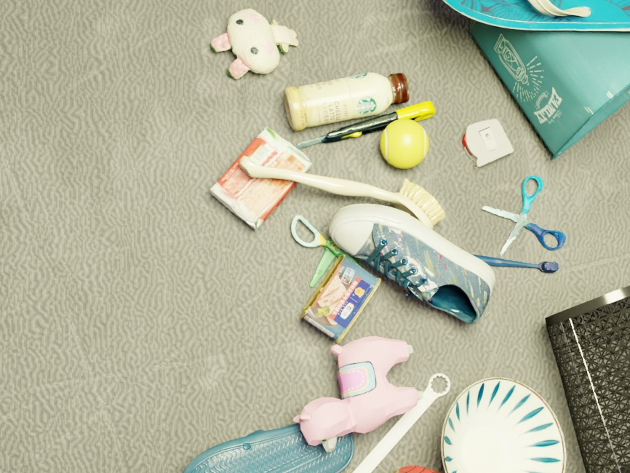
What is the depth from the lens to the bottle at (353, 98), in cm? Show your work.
Opposite edges: (285, 110), (408, 88)
Real span across the view ≈ 16.6 cm
Span in pixels = √((408 − 285)² + (110 − 88)²) = 125 px
Focal length ≈ 670 px
Distance = focal length × real span / span in pixels = 670 × 16.6 / 125 = 89.0 cm
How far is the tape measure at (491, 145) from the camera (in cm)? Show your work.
Opposite edges: (466, 150), (505, 132)
Real span across the view ≈ 6.1 cm
Span in pixels = √((505 − 466)² + (150 − 132)²) = 43 px
Distance = focal length × real span / span in pixels = 670 × 6.1 / 43 = 95.0 cm
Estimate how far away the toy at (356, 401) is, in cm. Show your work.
Opposite edges: (306, 442), (412, 347)
Real span across the view ≈ 17.4 cm
Span in pixels = √((412 − 306)² + (442 − 347)²) = 142 px
Distance = focal length × real span / span in pixels = 670 × 17.4 / 142 = 82.1 cm
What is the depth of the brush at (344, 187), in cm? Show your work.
Opposite edges: (243, 156), (444, 212)
Real span across the view ≈ 26.7 cm
Span in pixels = √((444 − 243)² + (212 − 156)²) = 209 px
Distance = focal length × real span / span in pixels = 670 × 26.7 / 209 = 85.6 cm
